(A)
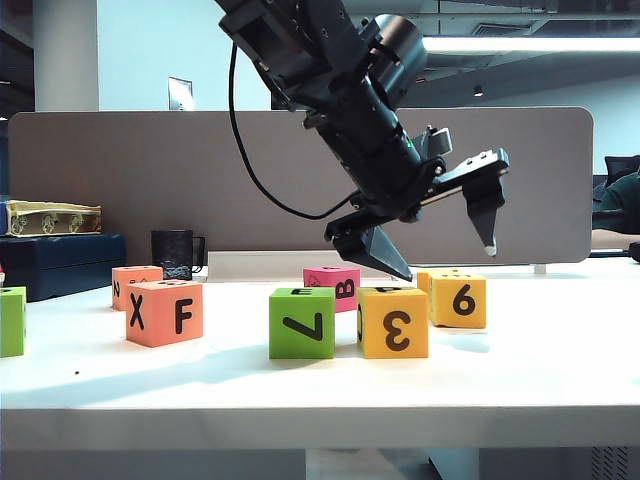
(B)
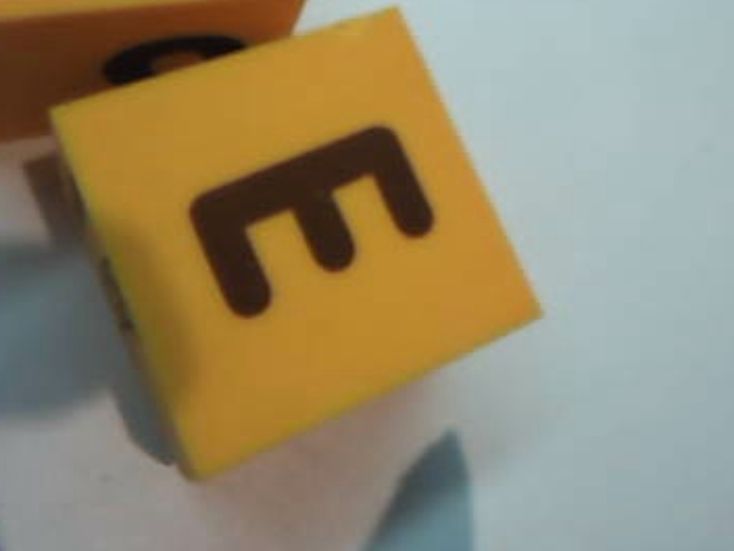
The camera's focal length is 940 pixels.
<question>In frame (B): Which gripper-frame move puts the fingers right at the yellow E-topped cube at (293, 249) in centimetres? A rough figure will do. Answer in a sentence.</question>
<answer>The end effector reaches the yellow E-topped cube at (293, 249) with its fingertips after moving 1 cm left, 1 cm up and 4 cm forward.</answer>
